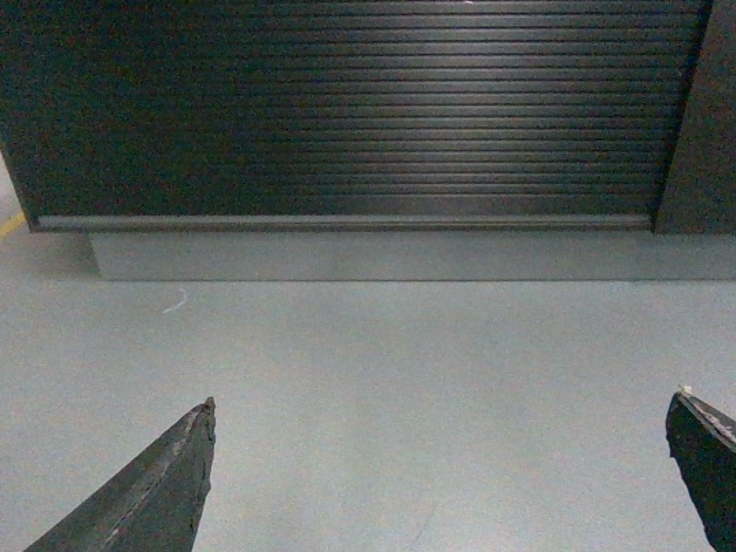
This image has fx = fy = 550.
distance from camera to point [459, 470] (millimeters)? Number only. 802
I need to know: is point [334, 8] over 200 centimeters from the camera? No
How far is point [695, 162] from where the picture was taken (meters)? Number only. 1.045
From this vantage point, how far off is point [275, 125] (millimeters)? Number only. 1099
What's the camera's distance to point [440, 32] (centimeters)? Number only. 99.7
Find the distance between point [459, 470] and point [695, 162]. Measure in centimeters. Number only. 75.0
